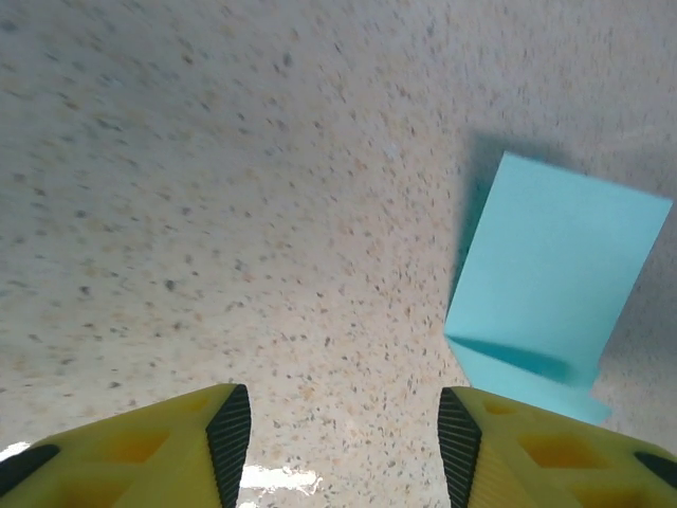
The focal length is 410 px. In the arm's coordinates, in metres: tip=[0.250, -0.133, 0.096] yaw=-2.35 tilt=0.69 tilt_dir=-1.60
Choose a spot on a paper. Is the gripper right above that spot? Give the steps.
Paper: at (563, 242)
Where the gripper would land: (235, 333)
Error right in the picture ≈ 0.164 m
Error up in the picture ≈ 0.037 m
Picture right, in the arm's axes = (cos(yaw), sin(yaw)) = (cos(-2.35), sin(-2.35)) = (-0.703, -0.711)
Picture up, in the arm's axes = (-sin(yaw), cos(yaw)) = (0.711, -0.703)
Move = error right × picture right + error up × picture up = 0.164 × (-0.703, -0.711) + 0.037 × (0.711, -0.703) = (-0.089, -0.143) m
New position = tip + move = (0.250, -0.133) + (-0.089, -0.143) = (0.161, -0.276) m
Length of the move = √((-0.089)² + (-0.143)²) = 0.168 m
Lined up (within 0.02 m)? 0.168 ≥ 0.02, so no
